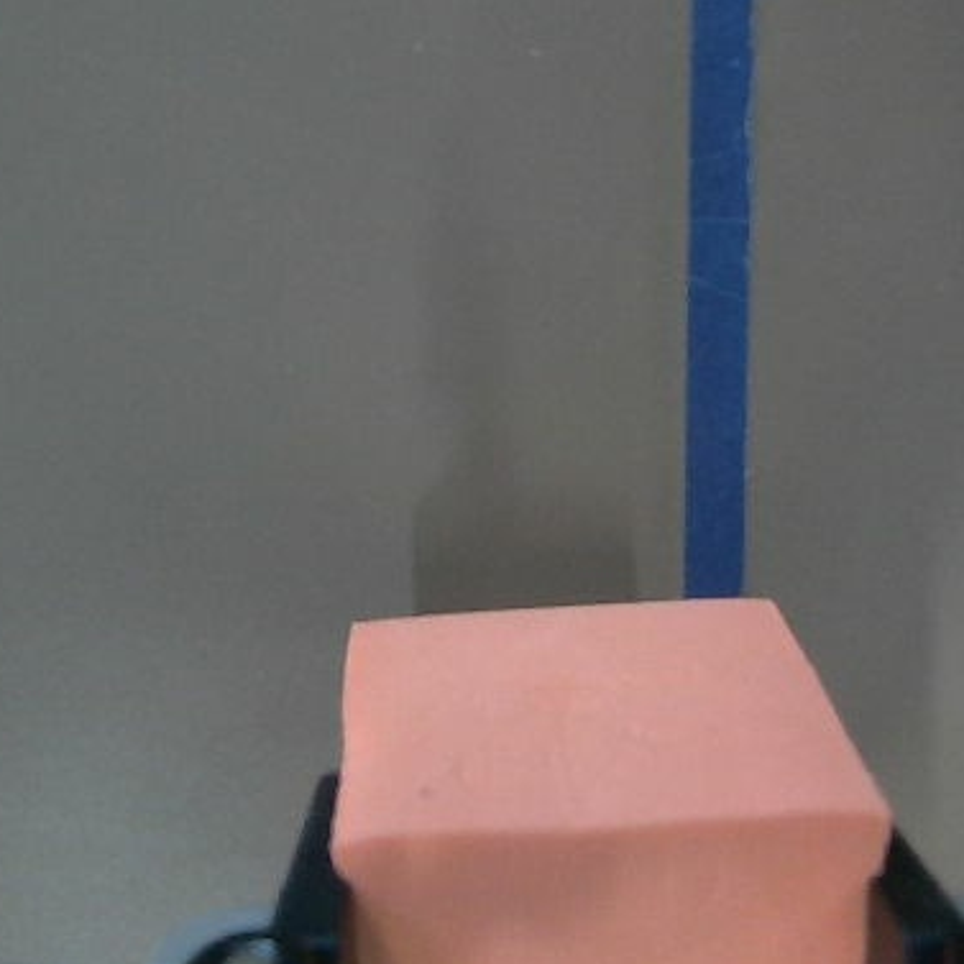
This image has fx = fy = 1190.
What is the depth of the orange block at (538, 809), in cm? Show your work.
True span ≈ 6.0 cm
Opposite edges: (338, 809), (886, 809)
Apparent span = 886 - 338 = 548 px
Depth = focal length × true span / apparent span = 1190 × 6.0 / 548 = 13.0 cm
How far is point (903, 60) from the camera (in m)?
0.185
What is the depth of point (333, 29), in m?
0.184
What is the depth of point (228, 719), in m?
0.198
